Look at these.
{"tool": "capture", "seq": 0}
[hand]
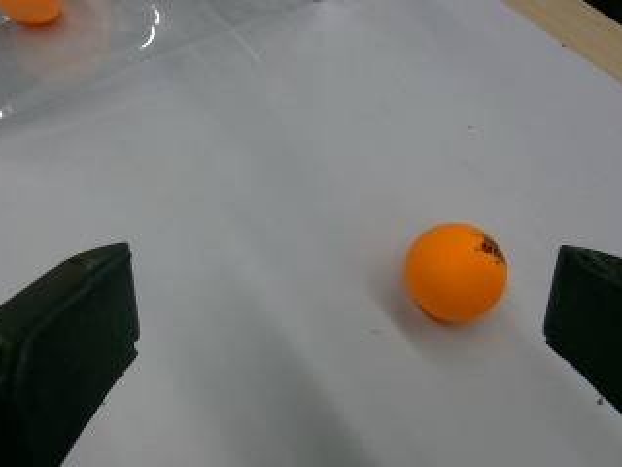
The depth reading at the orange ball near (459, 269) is 156 millimeters.
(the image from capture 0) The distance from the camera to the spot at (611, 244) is 208 millimeters.
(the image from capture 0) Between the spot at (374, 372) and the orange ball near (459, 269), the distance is 53 millimeters.
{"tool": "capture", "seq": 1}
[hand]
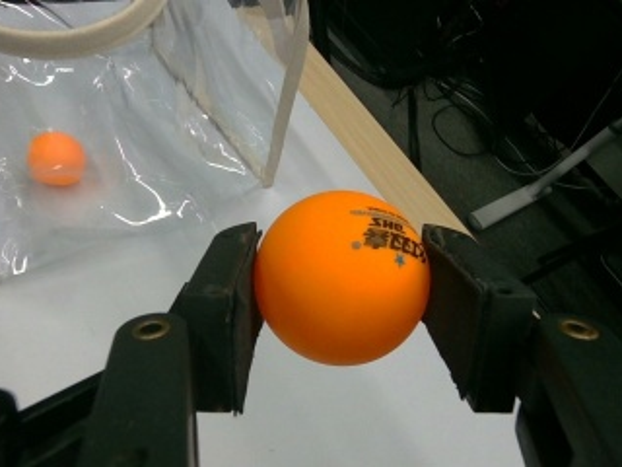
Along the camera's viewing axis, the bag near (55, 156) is 303 millimeters out.
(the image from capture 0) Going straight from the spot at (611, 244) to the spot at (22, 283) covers 270 millimeters.
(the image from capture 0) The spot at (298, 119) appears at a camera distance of 229 millimeters.
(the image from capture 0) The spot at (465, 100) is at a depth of 247 millimeters.
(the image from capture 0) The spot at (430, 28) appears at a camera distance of 276 millimeters.
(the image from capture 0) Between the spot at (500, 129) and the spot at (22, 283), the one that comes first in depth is the spot at (22, 283).
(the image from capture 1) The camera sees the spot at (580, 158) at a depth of 1379 millimeters.
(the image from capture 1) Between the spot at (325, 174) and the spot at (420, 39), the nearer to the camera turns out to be the spot at (325, 174).
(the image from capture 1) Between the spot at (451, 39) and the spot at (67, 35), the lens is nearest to the spot at (67, 35).
